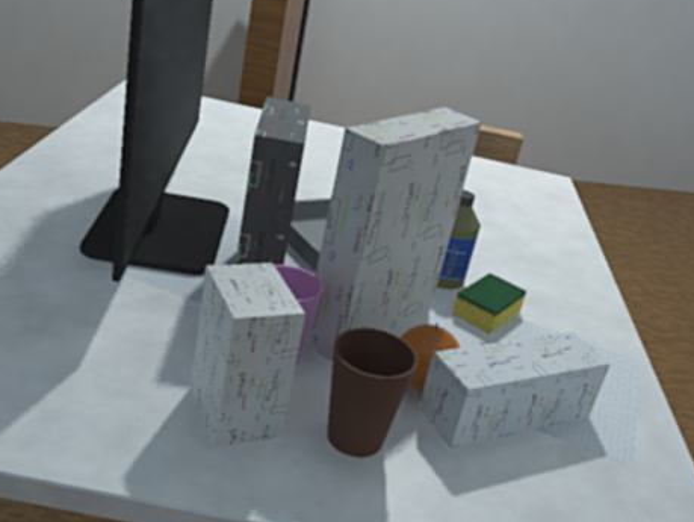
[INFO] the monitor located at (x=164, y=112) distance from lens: 96 centimeters
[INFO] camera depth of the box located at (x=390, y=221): 88 centimeters
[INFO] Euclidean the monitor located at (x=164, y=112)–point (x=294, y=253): 29 centimeters
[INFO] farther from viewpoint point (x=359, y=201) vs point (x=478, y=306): Point (x=478, y=306)
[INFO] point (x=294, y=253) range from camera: 115 centimeters
